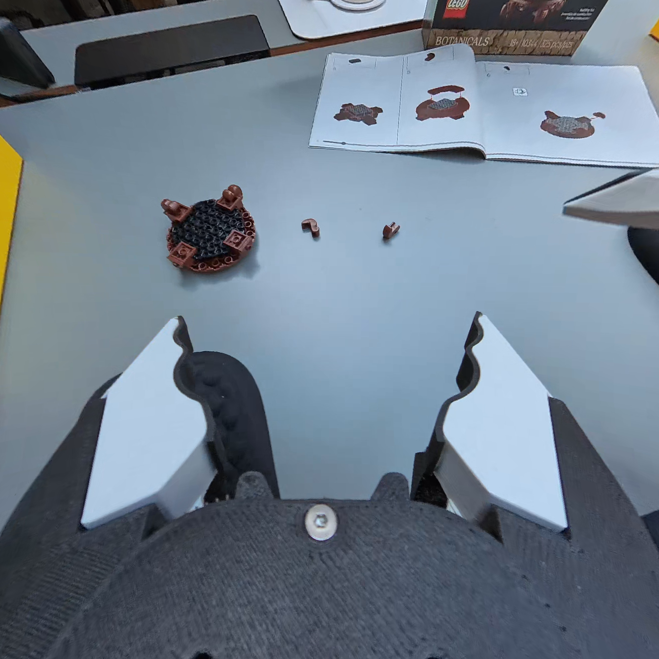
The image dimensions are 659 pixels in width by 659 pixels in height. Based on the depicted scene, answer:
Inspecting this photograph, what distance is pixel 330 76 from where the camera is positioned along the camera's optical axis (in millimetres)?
352

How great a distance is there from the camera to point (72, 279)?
0.249 meters

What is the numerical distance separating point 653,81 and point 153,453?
61.6 cm

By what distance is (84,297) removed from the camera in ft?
0.793

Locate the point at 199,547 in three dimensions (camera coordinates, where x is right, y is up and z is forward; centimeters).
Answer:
(-2.2, -3.7, 4.7)

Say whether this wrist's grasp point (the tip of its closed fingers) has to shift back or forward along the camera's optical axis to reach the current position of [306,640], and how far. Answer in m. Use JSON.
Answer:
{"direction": "back", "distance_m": 0.115}

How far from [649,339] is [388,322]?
0.208 m

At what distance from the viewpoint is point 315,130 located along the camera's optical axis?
0.316 meters

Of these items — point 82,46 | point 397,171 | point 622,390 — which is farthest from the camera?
point 82,46

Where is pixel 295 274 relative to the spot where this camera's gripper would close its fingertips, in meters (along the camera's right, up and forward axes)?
(-0.030, 0.036, 0.096)

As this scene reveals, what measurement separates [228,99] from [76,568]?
0.443 m

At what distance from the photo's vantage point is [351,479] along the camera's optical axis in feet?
0.619

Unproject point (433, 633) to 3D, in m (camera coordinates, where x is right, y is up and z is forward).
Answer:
(0.015, -0.042, 0.039)

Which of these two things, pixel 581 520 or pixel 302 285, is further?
pixel 302 285

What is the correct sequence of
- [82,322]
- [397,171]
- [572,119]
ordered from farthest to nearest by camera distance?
[572,119] → [397,171] → [82,322]

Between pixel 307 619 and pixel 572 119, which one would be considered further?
pixel 572 119

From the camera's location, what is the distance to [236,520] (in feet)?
0.165

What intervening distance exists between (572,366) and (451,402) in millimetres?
206

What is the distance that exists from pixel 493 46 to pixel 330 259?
1.247ft

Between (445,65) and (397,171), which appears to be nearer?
(397,171)

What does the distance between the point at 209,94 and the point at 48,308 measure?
30.7 cm

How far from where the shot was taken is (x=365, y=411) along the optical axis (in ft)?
0.672

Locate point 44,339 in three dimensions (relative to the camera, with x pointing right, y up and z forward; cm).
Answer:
(-23.5, -0.8, 22.8)

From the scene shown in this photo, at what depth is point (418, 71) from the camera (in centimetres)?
34.2

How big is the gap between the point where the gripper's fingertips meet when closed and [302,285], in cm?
9.8

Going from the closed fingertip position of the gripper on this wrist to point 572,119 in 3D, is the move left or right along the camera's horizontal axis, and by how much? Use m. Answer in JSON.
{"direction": "right", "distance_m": 0.278}

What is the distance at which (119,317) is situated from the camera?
0.770ft
